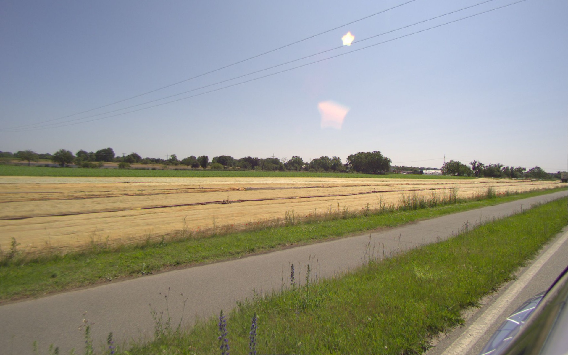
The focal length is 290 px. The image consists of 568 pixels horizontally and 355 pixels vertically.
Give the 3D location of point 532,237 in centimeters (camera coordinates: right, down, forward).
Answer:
(579, 139, 673)

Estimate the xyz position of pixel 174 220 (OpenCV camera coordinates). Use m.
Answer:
(-4.09, 1.74, 11.42)

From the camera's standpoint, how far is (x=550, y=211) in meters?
11.8

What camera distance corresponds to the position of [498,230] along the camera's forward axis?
27.0ft

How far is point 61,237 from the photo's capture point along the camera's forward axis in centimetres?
836

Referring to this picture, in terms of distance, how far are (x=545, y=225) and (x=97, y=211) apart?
1782 cm

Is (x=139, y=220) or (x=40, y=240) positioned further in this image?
(x=139, y=220)

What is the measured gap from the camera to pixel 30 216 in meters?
13.8

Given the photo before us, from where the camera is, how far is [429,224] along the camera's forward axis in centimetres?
1139

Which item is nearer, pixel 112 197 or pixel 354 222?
pixel 354 222

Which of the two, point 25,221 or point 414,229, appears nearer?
point 414,229

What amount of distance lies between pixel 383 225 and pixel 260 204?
9495mm

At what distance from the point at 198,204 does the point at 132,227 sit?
347 inches

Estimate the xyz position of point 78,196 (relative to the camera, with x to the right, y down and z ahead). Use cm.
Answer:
(-1697, 179, 2471)

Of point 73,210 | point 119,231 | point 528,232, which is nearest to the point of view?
point 528,232

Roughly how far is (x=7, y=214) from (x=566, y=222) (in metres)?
22.1

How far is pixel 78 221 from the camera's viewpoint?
38.9 ft

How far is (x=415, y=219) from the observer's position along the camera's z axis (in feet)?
40.7

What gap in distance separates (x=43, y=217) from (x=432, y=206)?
64.2ft

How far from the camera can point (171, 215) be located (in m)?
13.6

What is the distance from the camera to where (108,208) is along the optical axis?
52.5 feet

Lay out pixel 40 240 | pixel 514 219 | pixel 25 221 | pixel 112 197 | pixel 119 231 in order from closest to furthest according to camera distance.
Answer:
pixel 40 240, pixel 119 231, pixel 514 219, pixel 25 221, pixel 112 197

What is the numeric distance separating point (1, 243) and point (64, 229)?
2.24 meters
